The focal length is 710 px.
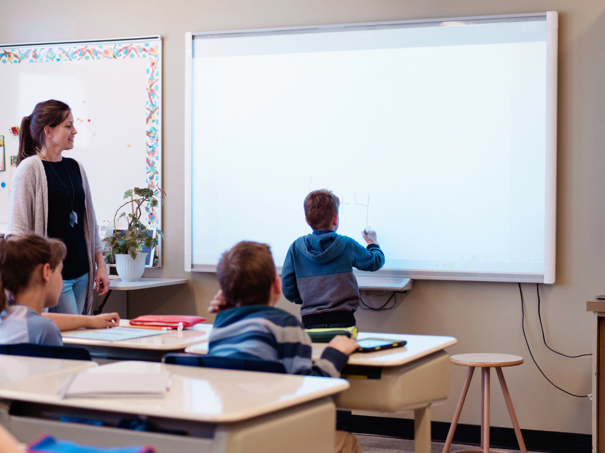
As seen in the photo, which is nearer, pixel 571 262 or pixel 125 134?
pixel 571 262

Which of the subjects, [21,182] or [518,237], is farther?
[518,237]

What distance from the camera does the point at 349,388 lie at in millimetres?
1982

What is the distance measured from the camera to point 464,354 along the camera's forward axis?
324cm

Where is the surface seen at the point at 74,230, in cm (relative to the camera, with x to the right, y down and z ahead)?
(-96, 2, 299)

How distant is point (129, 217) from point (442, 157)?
178 cm

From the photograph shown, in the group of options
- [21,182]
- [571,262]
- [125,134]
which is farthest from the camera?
[125,134]

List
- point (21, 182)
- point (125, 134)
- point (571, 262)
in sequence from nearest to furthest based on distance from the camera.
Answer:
point (21, 182)
point (571, 262)
point (125, 134)

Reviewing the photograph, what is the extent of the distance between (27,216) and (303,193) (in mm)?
1488

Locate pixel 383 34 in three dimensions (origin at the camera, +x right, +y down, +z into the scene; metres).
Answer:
(0.42, -1.00, 3.70)

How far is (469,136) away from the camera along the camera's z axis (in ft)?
11.7

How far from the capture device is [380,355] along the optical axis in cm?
200

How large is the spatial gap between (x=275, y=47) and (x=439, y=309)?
5.42ft

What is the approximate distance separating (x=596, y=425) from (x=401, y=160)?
60.8 inches

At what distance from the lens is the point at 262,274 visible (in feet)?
5.95

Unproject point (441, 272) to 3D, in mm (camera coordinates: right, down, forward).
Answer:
(702, 230, 3593)

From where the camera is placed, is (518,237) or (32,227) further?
(518,237)

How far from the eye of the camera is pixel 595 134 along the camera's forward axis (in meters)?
3.41

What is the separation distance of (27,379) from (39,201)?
4.81 ft

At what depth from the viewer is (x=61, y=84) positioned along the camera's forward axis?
4.21 meters

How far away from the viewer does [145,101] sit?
406cm

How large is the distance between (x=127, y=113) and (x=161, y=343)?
2221 mm

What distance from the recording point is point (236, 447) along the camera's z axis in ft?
4.12
